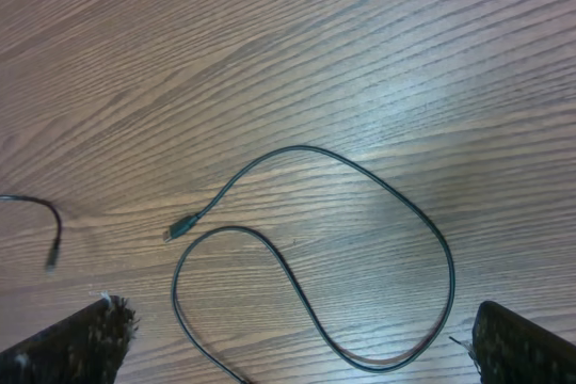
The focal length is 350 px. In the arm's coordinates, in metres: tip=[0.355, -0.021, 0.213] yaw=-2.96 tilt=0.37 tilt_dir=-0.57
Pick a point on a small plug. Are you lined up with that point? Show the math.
Small plug: pixel (186, 223)
Going straight down, the gripper lands at: (376, 186)
Error right in the picture ≈ -0.198 m
Error up in the picture ≈ -0.051 m
Picture right, in the arm's axes = (cos(yaw), sin(yaw)) = (cos(-2.96), sin(-2.96)) = (-0.984, -0.181)
Picture up, in the arm's axes = (-sin(yaw), cos(yaw)) = (0.181, -0.984)
Move = error right × picture right + error up × picture up = -0.198 × (-0.984, -0.181) + (-0.051) × (0.181, -0.984) = (0.186, 0.086) m
New position = tip + move = (0.355, -0.021) + (0.186, 0.086) = (0.541, 0.065) m
Length of the move = √(0.186² + 0.086²) = 0.205 m
Lined up (within 0.02 m)? 0.205 ≥ 0.02, so no
